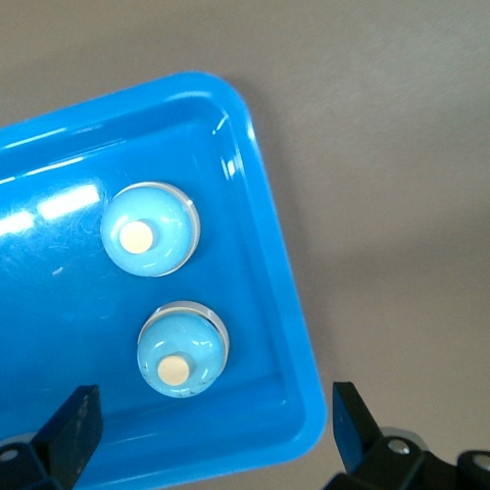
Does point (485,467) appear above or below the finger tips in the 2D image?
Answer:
below
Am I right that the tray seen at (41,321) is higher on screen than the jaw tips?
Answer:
yes
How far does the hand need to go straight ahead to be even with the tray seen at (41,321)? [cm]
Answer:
13.1 cm
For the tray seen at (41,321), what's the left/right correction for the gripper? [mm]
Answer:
138 mm left
